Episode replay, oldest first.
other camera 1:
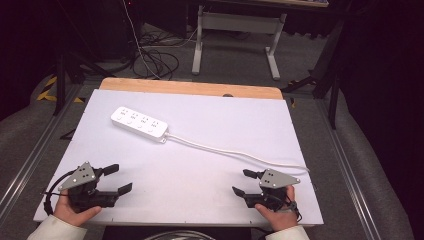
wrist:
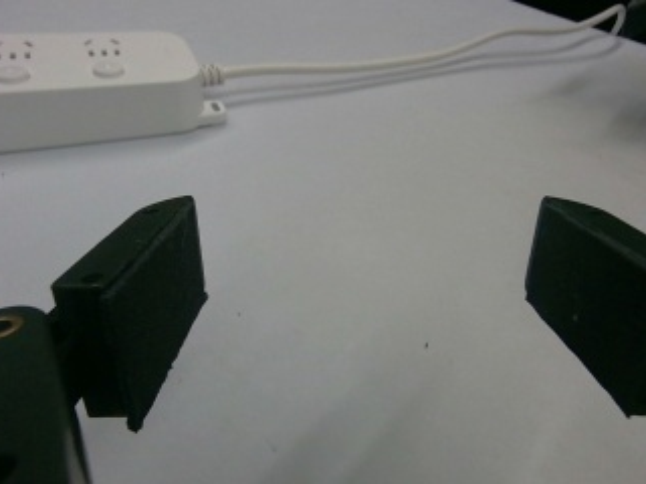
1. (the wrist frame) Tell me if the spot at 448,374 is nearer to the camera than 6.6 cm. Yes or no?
no
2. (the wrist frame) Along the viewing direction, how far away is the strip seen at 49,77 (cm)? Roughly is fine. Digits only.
21
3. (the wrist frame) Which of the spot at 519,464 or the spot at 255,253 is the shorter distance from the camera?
spot at 519,464
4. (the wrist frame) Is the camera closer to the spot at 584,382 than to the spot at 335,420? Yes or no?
no
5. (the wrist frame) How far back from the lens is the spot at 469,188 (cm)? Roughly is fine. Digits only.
25
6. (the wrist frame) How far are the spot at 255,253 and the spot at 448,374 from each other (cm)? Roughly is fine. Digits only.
9
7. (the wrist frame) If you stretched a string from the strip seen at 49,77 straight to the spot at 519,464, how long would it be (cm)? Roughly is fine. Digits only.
26
